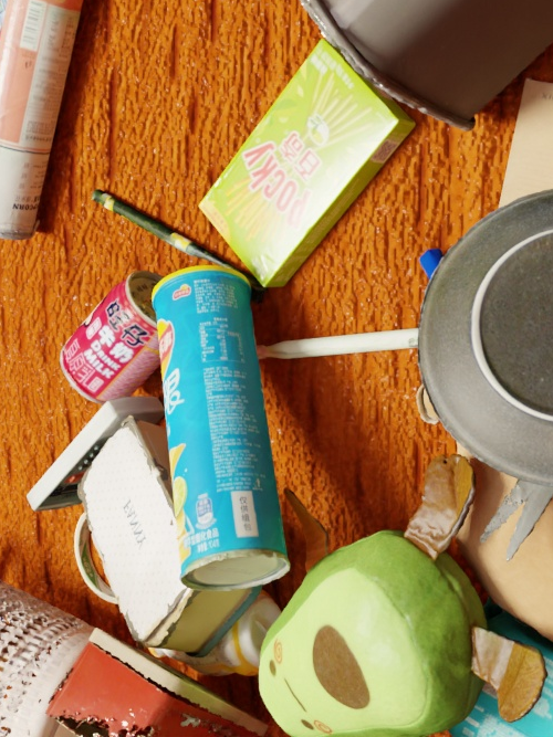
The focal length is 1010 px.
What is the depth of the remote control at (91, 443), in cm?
81.8
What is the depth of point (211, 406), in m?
0.64
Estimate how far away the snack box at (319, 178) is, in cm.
70.5
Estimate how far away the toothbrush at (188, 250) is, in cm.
78.3
